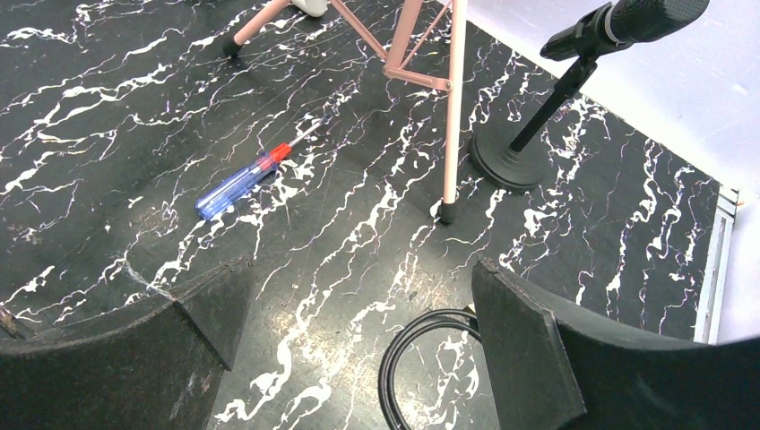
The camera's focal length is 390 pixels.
**Question:** Estimate how far the pink tripod leg at [233, 44] sits to the left or right of the gripper tips. Use metres.
**Answer:** left: 0.172 metres

**Question:** How far does the hand have to reach forward to get level with the pink tripod leg at [233, 44], in metres?
**Answer:** approximately 0.400 metres

**Question:** Determine the axial distance between the fingertips and the microphone at [642, 20]. Use metres.
**Answer:** approximately 0.221 metres

**Question:** The microphone at [642, 20], left of the hand or right of it?
**Answer:** right

